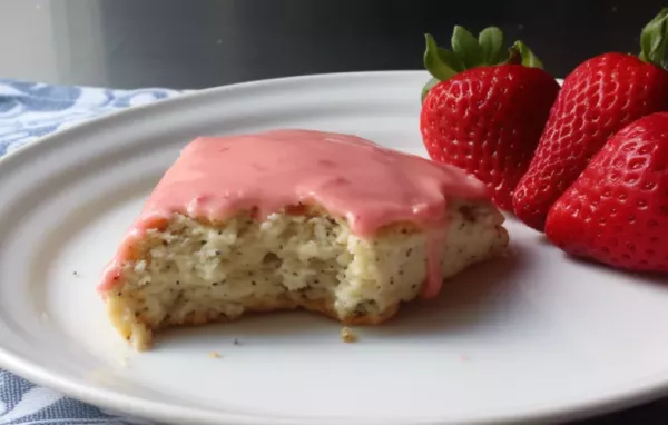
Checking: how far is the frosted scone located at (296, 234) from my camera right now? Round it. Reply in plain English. Along the camera's viewing axis, the frosted scone located at (296, 234) is 32 centimeters out.
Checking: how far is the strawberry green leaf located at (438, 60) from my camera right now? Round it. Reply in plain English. Along the camera's viewing axis, the strawberry green leaf located at (438, 60) is 38 centimeters out.
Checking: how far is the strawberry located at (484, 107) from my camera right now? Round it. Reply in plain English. Along the camera's viewing axis, the strawberry located at (484, 107) is 36 centimeters out.
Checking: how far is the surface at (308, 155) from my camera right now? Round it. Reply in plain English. Along the camera's viewing axis, the surface at (308, 155) is 34 centimeters out.
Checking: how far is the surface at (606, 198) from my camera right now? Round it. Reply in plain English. Along the camera's viewing axis, the surface at (606, 198) is 33 centimeters out.
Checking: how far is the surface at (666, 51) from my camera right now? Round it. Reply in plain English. Along the camera's viewing axis, the surface at (666, 51) is 35 centimeters out.
